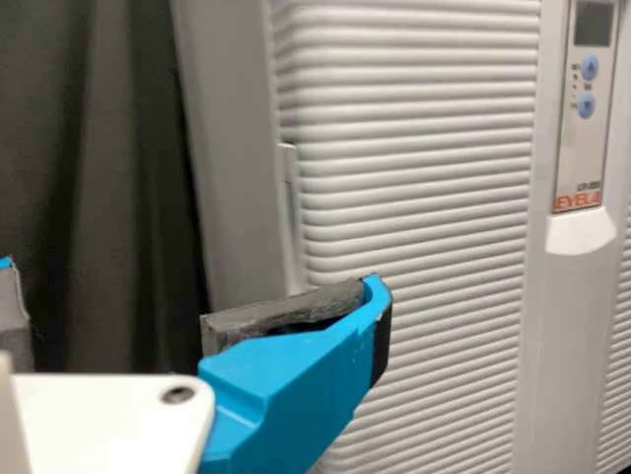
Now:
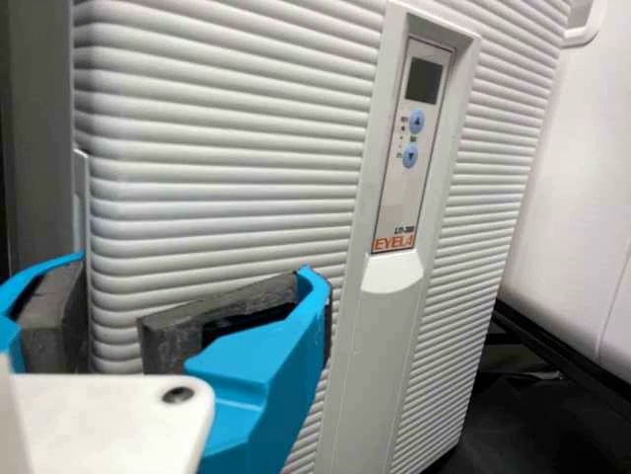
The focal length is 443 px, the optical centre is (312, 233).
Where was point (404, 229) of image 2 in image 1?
[588, 185]
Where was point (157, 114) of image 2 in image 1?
[344, 99]
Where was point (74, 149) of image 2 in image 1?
[279, 144]
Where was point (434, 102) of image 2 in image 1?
[607, 43]
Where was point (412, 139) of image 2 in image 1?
[587, 87]
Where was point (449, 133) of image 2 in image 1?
[627, 75]
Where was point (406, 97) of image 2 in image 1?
[575, 43]
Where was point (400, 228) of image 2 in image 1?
[583, 184]
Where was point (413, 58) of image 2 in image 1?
[579, 3]
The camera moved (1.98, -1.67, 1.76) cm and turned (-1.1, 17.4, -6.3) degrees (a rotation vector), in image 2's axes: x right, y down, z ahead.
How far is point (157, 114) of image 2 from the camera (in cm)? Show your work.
Same point in image 1: (344, 99)
Lens distortion: small
Corrected for the turn = (344, 99) rotated by (1.1, -17.4, 6.3) degrees = (223, 84)
Shift in x = 223 - 157 = 66 px
Pixels from centre = 223 - 312 = -89 px
Depth = (focal length · move right - pixels from centre · move ahead) / shift = (443 · 1.98 - (-89) · 1.76) / 66 = (877.14 - (-156.64)) / 66 = 1033.78 / 66 = 15.7 cm
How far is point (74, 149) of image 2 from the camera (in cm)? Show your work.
Same point in image 1: (279, 144)
Lens distortion: small
Corrected for the turn = (279, 144) rotated by (1.1, -17.4, 6.3) degrees = (148, 117)
Shift in x = 148 - 74 = 74 px
Pixels from centre = 148 - 312 = -164 px
Depth = (focal length · move right - pixels from centre · move ahead) / shift = (443 · 1.98 - (-164) · 1.76) / 74 = (877.14 - (-288.64)) / 74 = 1165.78 / 74 = 15.8 cm
